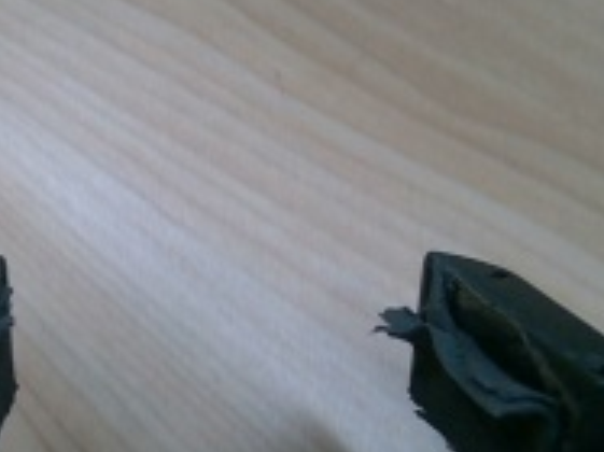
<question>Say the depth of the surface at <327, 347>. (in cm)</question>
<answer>13.2 centimetres.</answer>
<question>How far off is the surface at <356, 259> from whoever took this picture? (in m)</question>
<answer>0.144 metres.</answer>
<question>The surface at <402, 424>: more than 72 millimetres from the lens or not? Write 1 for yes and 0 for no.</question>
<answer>1</answer>
